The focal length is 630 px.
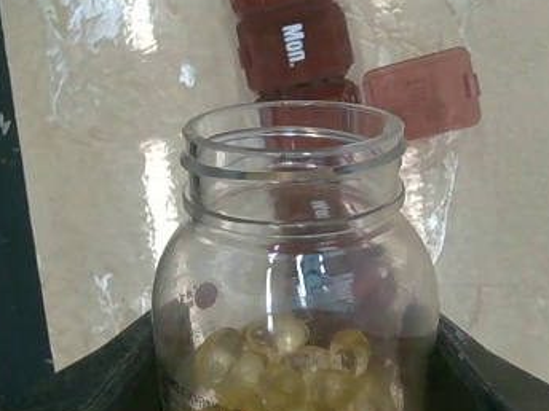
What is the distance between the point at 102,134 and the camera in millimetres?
258

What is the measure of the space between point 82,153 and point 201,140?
171 mm

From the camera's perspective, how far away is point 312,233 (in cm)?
9.6

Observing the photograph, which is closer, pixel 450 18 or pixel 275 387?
pixel 275 387

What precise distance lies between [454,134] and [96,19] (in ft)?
0.491

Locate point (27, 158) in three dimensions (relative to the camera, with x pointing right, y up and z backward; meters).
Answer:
(-0.099, 0.019, -0.259)

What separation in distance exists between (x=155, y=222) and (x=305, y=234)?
0.169 meters

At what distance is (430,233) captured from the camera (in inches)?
9.85

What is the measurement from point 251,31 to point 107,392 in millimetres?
168

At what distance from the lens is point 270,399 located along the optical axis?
0.095 m

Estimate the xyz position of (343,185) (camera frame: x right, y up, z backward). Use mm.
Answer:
(11, 3, -95)

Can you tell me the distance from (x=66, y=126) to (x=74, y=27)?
0.129ft

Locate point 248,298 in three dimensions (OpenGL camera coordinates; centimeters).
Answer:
(-0.4, -1.5, -9.8)

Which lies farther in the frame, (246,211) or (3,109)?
(3,109)

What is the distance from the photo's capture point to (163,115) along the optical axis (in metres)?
0.256

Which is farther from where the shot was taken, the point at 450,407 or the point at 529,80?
the point at 529,80

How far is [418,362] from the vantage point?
0.343ft

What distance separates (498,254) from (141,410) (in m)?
0.186

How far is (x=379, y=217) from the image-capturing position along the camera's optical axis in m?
0.098

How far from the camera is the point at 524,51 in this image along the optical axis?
9.74 inches

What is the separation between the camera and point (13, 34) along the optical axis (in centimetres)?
25.9
